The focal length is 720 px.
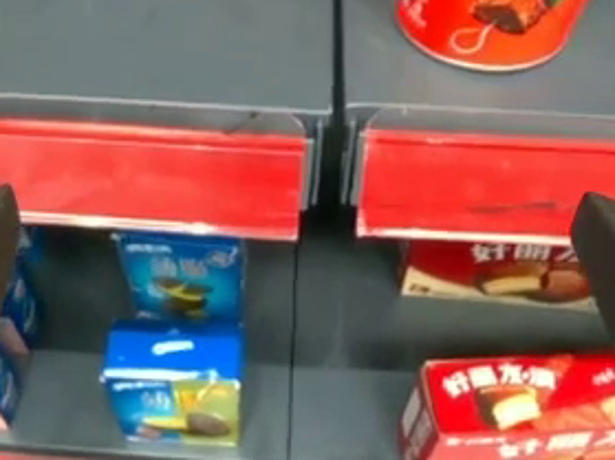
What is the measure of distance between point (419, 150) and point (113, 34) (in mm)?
123

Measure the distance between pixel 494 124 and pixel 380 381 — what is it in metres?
0.388

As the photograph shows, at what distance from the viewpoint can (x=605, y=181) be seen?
252mm

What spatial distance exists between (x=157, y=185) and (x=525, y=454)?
1.225 feet

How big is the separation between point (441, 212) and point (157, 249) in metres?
0.328

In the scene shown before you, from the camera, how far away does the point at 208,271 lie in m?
0.557

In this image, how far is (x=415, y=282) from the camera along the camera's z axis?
2.118 ft

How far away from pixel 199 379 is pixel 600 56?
0.318 meters

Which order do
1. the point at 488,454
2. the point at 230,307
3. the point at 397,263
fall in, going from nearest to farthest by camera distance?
1. the point at 488,454
2. the point at 230,307
3. the point at 397,263

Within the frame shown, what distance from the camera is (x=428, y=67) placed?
261 mm

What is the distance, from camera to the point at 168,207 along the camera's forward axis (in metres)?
0.257

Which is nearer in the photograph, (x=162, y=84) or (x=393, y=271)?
(x=162, y=84)

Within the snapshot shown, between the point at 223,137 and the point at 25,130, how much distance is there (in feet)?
0.230

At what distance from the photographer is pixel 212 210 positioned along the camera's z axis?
0.843 ft

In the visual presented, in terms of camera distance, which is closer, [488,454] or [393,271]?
[488,454]

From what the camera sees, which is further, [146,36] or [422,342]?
[422,342]

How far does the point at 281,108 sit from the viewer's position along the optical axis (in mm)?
250

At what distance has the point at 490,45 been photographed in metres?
0.252

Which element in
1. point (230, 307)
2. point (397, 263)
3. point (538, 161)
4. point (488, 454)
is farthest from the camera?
point (397, 263)

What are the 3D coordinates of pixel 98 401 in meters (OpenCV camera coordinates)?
(-0.169, 0.139, 0.569)

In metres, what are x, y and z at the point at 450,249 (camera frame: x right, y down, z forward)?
(0.117, 0.016, 0.608)

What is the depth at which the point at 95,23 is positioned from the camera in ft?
0.895

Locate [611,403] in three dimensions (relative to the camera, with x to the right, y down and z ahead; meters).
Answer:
(0.203, 0.117, 0.498)
